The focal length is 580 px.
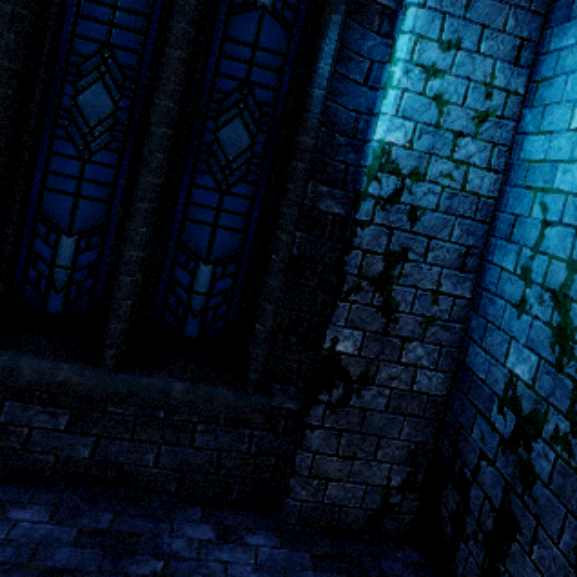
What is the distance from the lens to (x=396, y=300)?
406 centimetres

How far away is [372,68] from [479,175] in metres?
1.08

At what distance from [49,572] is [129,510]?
71cm

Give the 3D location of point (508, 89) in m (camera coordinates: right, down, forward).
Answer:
(1.54, -1.39, 3.77)

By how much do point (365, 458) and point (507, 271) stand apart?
1692 mm

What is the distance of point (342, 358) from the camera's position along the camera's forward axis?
13.5 ft

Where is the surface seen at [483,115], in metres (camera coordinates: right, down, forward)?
(1.36, -1.21, 3.80)

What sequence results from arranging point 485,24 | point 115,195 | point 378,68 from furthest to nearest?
point 115,195 > point 378,68 > point 485,24

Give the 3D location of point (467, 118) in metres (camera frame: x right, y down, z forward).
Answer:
(1.24, -1.18, 3.80)

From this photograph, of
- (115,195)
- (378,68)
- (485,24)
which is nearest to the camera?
(485,24)

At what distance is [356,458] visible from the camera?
4307mm

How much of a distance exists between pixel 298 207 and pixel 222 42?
1.36 metres

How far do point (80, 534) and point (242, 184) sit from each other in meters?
2.54

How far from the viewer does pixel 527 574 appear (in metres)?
3.10

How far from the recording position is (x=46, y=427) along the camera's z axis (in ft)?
14.4

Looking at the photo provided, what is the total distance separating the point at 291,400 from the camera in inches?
176

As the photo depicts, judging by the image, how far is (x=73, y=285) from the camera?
453 centimetres

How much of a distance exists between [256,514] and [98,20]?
3.73 meters

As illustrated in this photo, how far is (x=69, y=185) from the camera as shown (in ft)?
14.3

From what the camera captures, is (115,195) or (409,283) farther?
(115,195)

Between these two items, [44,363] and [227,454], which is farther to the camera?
[227,454]

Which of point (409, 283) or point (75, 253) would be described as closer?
point (409, 283)

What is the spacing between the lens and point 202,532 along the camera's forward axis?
4.20 meters
